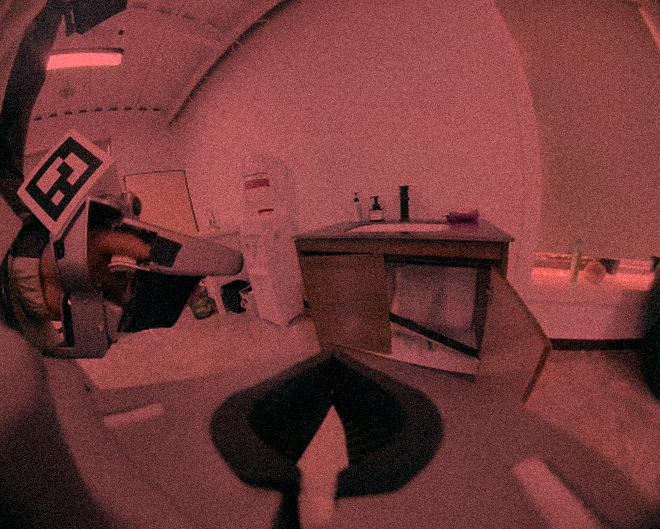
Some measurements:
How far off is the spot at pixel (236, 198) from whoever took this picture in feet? 5.6
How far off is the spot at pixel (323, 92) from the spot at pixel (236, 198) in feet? 4.1
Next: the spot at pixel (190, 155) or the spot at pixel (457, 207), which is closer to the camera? spot at pixel (457, 207)
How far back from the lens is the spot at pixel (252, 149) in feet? 4.6
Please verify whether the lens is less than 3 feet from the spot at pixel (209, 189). no
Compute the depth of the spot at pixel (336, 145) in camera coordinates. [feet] 3.3
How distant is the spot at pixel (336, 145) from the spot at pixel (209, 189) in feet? 5.9
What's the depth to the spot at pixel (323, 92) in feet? 3.1
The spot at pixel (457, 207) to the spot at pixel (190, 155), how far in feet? 10.3
